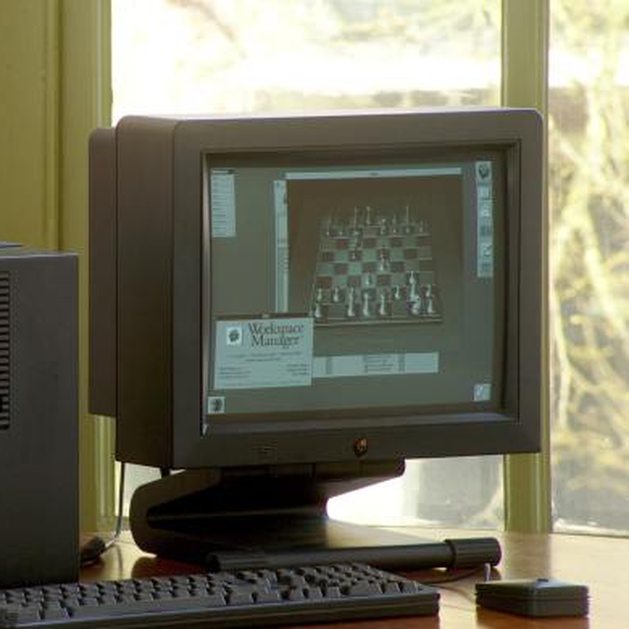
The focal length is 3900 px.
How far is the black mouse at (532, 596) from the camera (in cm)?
344.3
